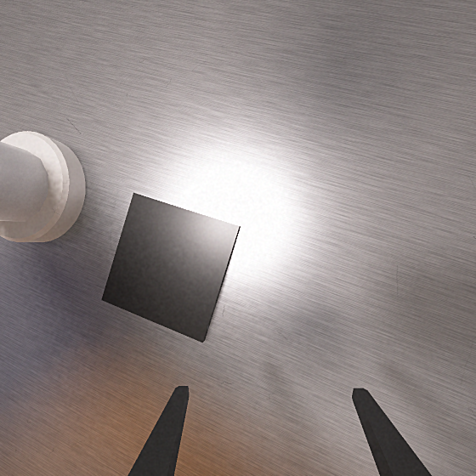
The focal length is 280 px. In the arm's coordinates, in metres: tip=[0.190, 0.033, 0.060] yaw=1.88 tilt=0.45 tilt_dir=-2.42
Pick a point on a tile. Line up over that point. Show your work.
Tile: at (170, 265)
Going straight down, the gripper lands at: (282, 330)
Error right in the picture ≈ -0.082 m
Error up in the picture ≈ 0.044 m
Picture right, in the arm's axes = (cos(yaw), sin(yaw)) = (cos(1.88), sin(1.88)) = (-0.304, 0.953)
Picture up, in the arm's axes = (-sin(yaw), cos(yaw)) = (-0.953, -0.304)
Move = error right × picture right + error up × picture up = -0.082 × (-0.304, 0.953) + 0.044 × (-0.953, -0.304) = (-0.017, -0.092) m
New position = tip + move = (0.190, 0.033) + (-0.017, -0.092) = (0.173, -0.059) m
Length of the move = √((-0.017)² + (-0.092)²) = 0.094 m
Lined up to begin with (within 0.02 m)? 0.094 ≥ 0.02, so no
